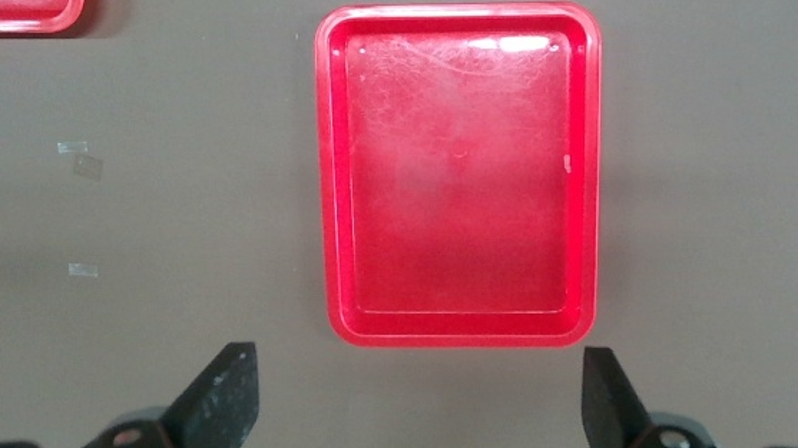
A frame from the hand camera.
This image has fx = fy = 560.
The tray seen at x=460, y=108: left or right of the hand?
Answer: right
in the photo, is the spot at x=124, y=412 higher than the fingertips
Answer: no
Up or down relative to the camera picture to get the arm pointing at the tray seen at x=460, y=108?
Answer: up
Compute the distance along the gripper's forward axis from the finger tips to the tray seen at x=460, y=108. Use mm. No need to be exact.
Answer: 389
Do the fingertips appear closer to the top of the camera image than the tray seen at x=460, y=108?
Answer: no
